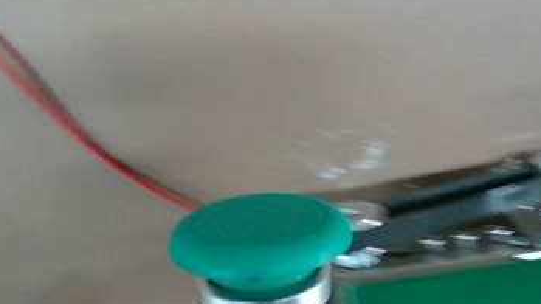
Input: What would you say the width of the green-capped button is? In mm, please. Tell me briefly.
Output: Just about 38 mm.
